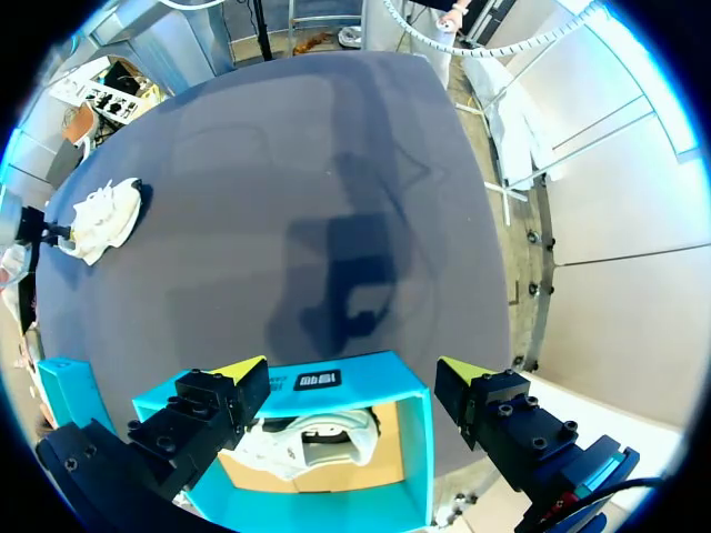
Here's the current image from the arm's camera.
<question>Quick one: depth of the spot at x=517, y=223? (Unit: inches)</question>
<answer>48.5 in</answer>
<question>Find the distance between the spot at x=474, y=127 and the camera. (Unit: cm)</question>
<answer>124.6 cm</answer>
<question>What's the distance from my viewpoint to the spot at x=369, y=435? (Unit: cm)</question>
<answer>22.8 cm</answer>
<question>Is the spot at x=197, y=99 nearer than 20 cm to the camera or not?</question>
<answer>No</answer>
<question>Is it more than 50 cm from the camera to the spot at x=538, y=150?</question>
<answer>Yes</answer>
